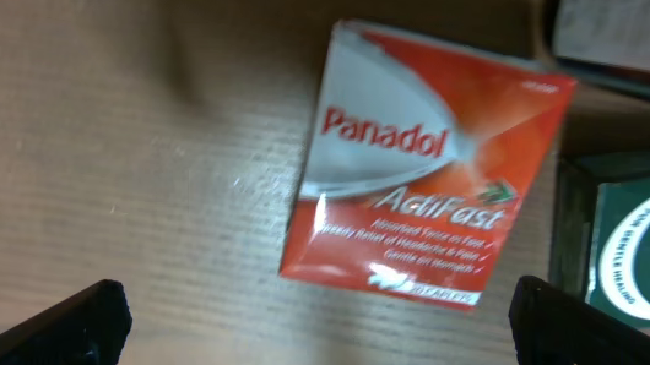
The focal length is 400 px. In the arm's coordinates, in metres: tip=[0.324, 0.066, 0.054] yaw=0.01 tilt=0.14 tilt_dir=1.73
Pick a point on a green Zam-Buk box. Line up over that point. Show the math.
Green Zam-Buk box: at (627, 218)
Going straight down, the gripper lands at: (308, 226)
Offset right in the image ≈ 0.106 m
Offset up in the image ≈ 0.003 m
Image right, in the arm's axes = (cos(yaw), sin(yaw)) = (cos(0.01), sin(0.01)) = (1.000, 0.010)
Image up, in the arm's axes = (-sin(yaw), cos(yaw)) = (-0.010, 1.000)
Move = offset right × image right + offset up × image up = 0.106 × (1.000, 0.010) + 0.003 × (-0.010, 1.000) = (0.106, 0.004) m
New position = tip + move = (0.324, 0.066) + (0.106, 0.004) = (0.430, 0.070) m
Length of the move = √(0.106² + 0.004²) = 0.106 m
Lined up before the move (within 0.02 m)? 0.106 ≥ 0.02, so no
